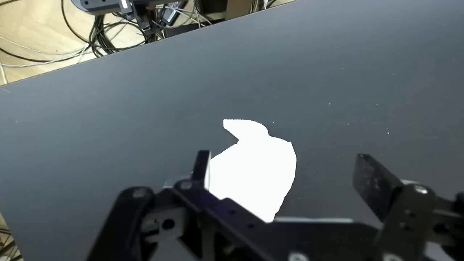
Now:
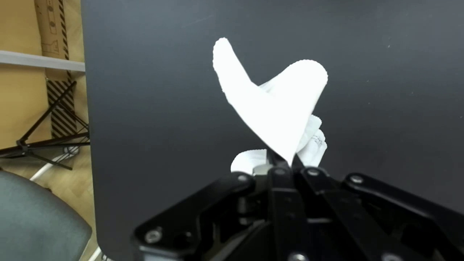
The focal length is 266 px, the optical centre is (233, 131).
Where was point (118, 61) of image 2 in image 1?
[40, 204]
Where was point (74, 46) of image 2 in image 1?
out of view
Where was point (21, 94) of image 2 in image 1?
out of view
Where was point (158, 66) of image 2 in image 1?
[85, 195]
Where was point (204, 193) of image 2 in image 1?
on the gripper
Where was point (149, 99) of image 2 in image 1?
[87, 227]
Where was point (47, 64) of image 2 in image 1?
out of view
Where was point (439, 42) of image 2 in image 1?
[306, 110]
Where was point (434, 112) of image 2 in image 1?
[320, 159]
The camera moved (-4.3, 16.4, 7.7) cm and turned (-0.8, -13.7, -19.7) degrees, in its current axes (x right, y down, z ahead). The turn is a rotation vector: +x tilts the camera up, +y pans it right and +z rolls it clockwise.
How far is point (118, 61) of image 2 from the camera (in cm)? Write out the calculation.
In image 1: (40, 204)
Lens distortion: small
Corrected for the turn = (40, 204) rotated by (0.8, 13.7, 19.7) degrees = (113, 141)
Parallax in y = 141 - 61 = 80 px
Pixels from centre = 141 - 131 = 10 px
Depth = (focal length × move down - pixels from centre × move ahead) / parallax = (266 × 16.4 - 10 × 7.7) / 80 = (4362.4 - 77) / 80 = 4285.4 / 80 = 53.6 cm
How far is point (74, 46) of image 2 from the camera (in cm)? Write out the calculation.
In image 1: out of view, so can't triangulate
Estimated depth ≈ 139.5 cm
